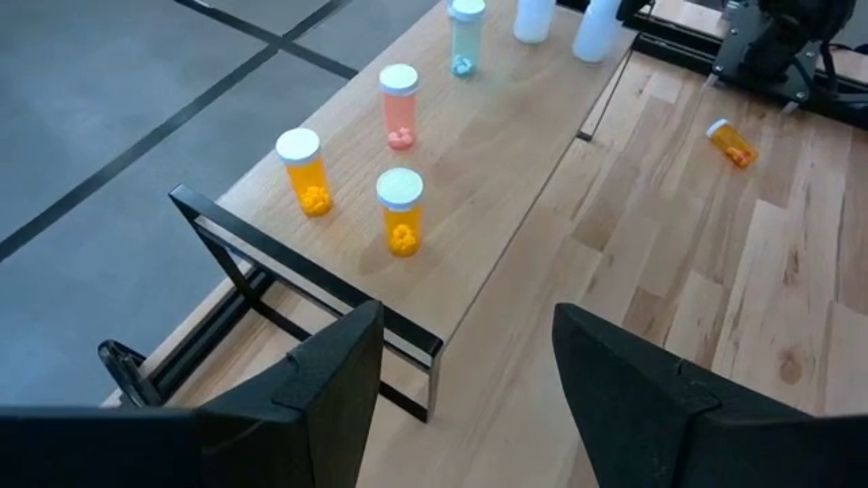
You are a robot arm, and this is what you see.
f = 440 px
Of the white cap seen at (399, 182) and the pink bottle seen at (399, 76), the object farther from the gripper's fingertips is the pink bottle.
Carrying the white bottle seen at (532, 29) to the white cap seen at (399, 182) means a horizontal move to the left in the frame.
Pushing the white bottle seen at (532, 29) to the white cap seen at (399, 182) moves it, in depth from the camera, closer
The white bottle seen at (532, 29) is the target; the vertical direction the white cap seen at (399, 182) needs to travel in the image is up.
